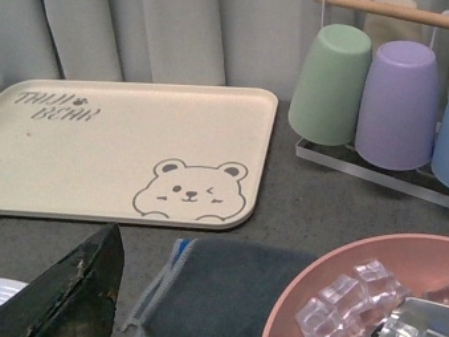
Is my hand nearer to the pink bowl seen at (286, 323) or to the purple cup seen at (399, 105)? Use a full sentence.
=> Of the pink bowl seen at (286, 323) and the purple cup seen at (399, 105), the one with less distance to the fingertips is the pink bowl.
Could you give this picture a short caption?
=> Kitchenware on a gray countertop
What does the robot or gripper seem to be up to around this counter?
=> It seems to be handling or tidying kitchen items on a countertop, though the exact task isn't clear.
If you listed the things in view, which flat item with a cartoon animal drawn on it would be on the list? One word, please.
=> Tray
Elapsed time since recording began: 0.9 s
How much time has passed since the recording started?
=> 0.9 seconds have passed since the recording began.
